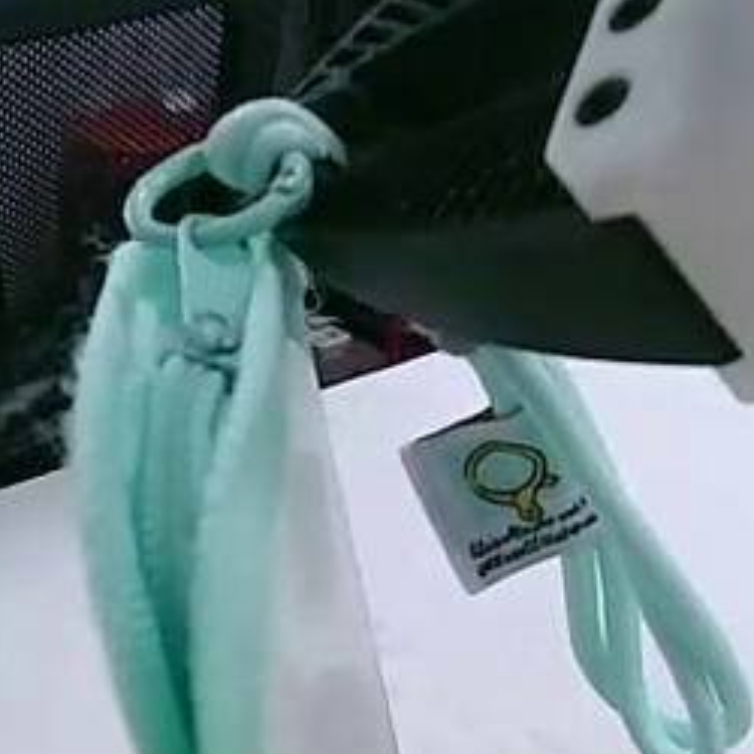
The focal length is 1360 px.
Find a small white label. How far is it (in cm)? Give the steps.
Position in the image: (508, 511)
Opposite edges: (467, 419), (534, 561)
Span in the image = √((534 − 467)² + (561 − 419)²) = 157 px
Real span ≈ 2.4 cm
Depth = focal length × real span ÷ span in the image = 1360 × 2.4 ÷ 157 = 20.8 cm
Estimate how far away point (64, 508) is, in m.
0.526
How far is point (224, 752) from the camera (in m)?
0.117
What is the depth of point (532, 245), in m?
0.148
